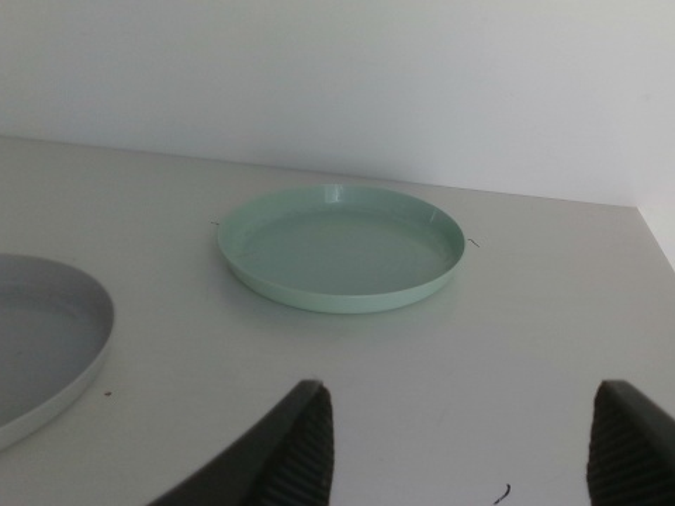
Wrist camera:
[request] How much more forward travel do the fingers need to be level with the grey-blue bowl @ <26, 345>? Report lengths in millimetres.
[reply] Around 219 mm forward.
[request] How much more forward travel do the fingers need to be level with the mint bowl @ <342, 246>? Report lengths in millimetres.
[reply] Around 372 mm forward.
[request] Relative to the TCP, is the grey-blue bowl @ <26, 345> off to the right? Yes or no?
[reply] No.
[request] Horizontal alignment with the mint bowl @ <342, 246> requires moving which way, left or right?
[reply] Left, no doubt.
